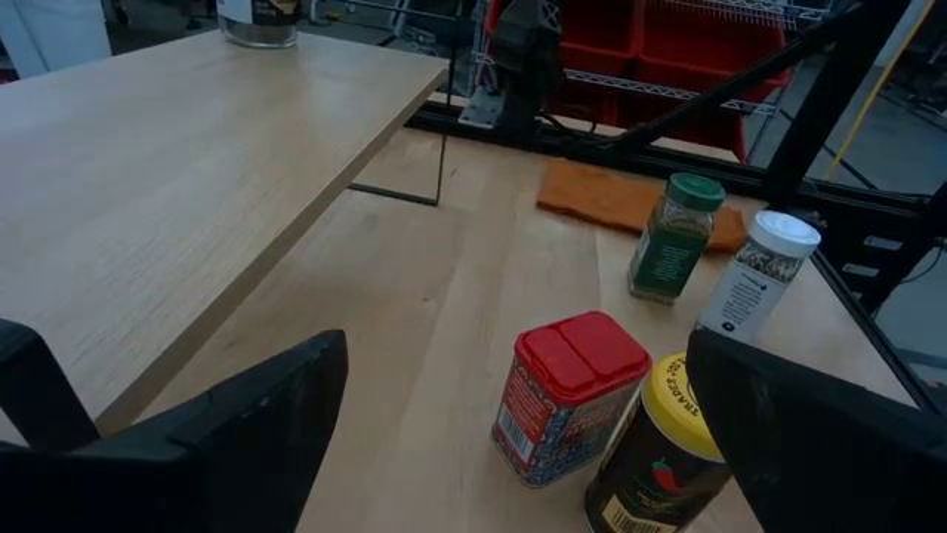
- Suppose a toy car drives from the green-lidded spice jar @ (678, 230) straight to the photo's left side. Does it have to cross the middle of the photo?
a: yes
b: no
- a
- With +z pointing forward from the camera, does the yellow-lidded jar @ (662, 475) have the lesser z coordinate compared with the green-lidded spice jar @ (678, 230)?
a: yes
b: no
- a
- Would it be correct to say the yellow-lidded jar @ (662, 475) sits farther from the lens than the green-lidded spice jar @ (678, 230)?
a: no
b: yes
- a
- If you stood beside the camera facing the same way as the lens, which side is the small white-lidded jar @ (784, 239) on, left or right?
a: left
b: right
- b
